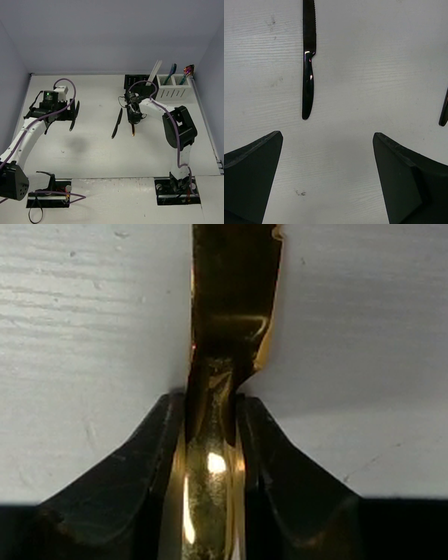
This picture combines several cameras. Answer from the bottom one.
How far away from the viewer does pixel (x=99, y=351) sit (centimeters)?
That's 14.0 cm.
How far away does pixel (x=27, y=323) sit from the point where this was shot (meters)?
Roughly 0.136 m.
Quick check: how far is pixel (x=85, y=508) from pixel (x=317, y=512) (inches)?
They're about 1.2 in apart.
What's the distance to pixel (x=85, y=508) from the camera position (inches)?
Depth: 3.1 in.
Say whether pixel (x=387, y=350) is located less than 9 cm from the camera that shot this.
nope
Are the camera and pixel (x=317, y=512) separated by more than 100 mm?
nope
